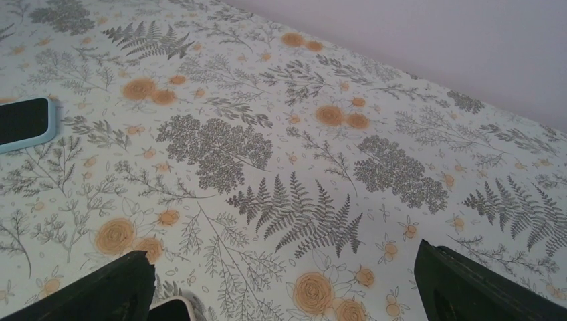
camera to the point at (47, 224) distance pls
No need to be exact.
Estimated at 30 centimetres.
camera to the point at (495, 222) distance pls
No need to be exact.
Estimated at 34 centimetres.
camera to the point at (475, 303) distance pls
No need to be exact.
Estimated at 7 centimetres.
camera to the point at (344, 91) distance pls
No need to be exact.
Estimated at 44 centimetres.
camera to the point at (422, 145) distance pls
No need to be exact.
Estimated at 40 centimetres.
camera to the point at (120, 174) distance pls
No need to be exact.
Estimated at 34 centimetres.
